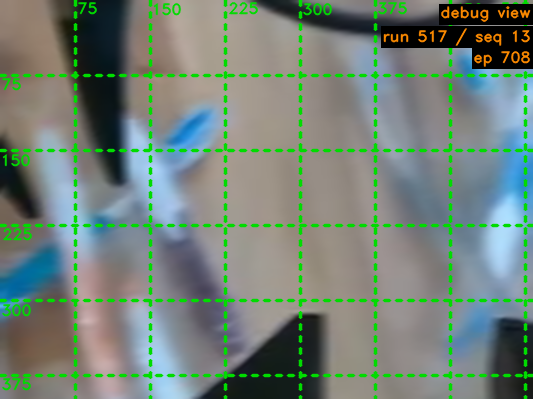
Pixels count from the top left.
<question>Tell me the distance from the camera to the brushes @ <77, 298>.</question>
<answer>Approx. 0.305 meters</answer>
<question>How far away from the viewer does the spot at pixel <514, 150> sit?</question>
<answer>Approx. 0.380 meters</answer>
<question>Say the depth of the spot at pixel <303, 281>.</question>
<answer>Approx. 0.328 meters</answer>
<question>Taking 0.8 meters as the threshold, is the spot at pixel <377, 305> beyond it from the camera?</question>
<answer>Nope</answer>
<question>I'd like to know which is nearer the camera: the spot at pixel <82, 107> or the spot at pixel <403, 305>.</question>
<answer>The spot at pixel <82, 107></answer>
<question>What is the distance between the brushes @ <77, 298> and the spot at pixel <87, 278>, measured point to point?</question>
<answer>Approx. 0.009 meters</answer>
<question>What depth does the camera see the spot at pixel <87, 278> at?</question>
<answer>Approx. 0.309 meters</answer>
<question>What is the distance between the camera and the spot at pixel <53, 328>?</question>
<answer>Approx. 0.297 meters</answer>
